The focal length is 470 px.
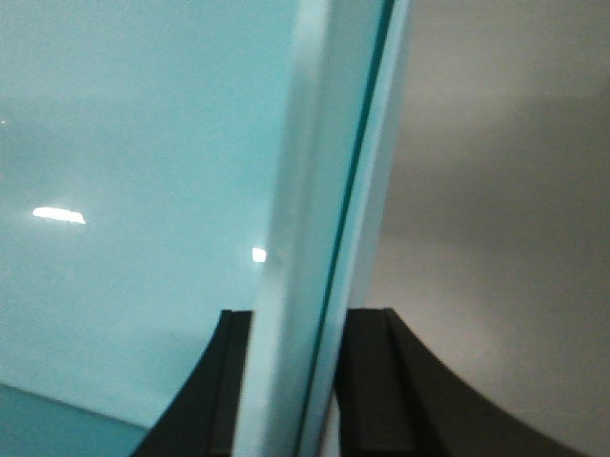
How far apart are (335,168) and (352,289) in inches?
1.25

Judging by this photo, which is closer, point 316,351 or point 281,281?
point 281,281

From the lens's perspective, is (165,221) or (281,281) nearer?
(281,281)

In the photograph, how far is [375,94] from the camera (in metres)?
0.113

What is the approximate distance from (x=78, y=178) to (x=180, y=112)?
5.4 centimetres

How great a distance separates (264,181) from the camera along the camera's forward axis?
18.8cm

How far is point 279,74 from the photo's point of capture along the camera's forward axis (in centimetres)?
18.2

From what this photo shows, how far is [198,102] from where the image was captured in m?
0.186

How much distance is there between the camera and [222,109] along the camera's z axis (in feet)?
0.609

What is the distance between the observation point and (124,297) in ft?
0.653

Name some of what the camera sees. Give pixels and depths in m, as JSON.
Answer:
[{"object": "bin wall", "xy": [143, 113], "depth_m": 0.190}]

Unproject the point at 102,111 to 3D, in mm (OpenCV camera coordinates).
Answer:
(-83, -42, 195)

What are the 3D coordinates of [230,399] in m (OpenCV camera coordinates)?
(-0.013, 0.031, 0.080)

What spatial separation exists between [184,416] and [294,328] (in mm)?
22

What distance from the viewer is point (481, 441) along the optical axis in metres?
0.065

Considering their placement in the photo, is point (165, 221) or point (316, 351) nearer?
point (316, 351)

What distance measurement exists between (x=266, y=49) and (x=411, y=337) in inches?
5.01

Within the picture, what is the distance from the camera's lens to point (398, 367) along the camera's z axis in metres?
0.089
